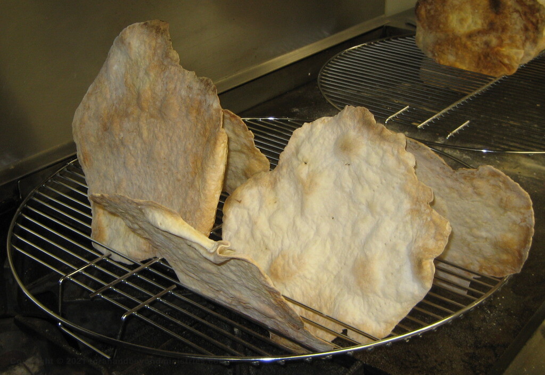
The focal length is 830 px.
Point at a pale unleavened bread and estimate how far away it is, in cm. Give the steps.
Pixel: (211, 266)
Endpoints: (90, 195), (329, 349)
Apparent span = √((329 − 90)² + (349 − 195)²) = 284 px
Physical span ≈ 16.4 cm
Depth = focal length × physical span ÷ apparent span = 830 × 16.4 ÷ 284 = 47.9 cm
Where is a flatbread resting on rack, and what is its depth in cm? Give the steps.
Pixel: (151, 137)
Endpoints: (144, 22), (153, 254)
Apparent span = √((153 − 144)² + (254 − 22)²) = 232 px
Physical span ≈ 16.0 cm
Depth = focal length × physical span ÷ apparent span = 830 × 16.0 ÷ 232 = 57.2 cm
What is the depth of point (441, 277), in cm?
54.7
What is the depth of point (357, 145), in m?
0.51
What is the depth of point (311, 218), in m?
0.53
